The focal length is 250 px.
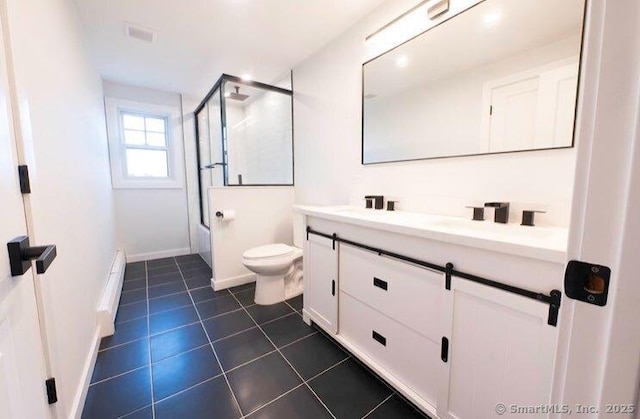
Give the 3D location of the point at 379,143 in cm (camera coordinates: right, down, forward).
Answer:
(47, -52, 199)

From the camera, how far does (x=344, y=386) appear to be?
138 centimetres

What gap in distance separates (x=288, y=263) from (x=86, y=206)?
5.09 feet

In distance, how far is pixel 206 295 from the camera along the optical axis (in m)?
2.49

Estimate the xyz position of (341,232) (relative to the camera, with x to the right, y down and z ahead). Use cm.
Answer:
(14, 15, 159)

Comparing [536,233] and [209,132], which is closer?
[536,233]

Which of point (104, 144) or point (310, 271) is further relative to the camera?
point (104, 144)

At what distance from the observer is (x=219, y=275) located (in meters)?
2.62

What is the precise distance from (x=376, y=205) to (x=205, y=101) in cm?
272

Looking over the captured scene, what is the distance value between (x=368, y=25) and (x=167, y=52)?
2.04 m

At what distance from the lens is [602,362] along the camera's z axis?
1.26 ft

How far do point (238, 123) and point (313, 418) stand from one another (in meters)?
3.11

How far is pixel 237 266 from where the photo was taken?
2.73 metres

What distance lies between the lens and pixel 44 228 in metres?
1.01

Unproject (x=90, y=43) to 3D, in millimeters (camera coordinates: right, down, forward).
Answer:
(-2193, -1586, 2400)

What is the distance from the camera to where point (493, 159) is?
4.45 feet

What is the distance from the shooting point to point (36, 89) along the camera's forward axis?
3.52 feet

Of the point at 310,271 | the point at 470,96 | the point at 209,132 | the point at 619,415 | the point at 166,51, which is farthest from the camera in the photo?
the point at 209,132

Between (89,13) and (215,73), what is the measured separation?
1.22 m

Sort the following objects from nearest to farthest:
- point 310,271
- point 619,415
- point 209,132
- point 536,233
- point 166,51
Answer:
point 619,415, point 536,233, point 310,271, point 166,51, point 209,132

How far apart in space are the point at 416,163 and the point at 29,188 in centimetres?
191

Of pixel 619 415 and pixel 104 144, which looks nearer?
pixel 619 415

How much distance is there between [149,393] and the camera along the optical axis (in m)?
1.35
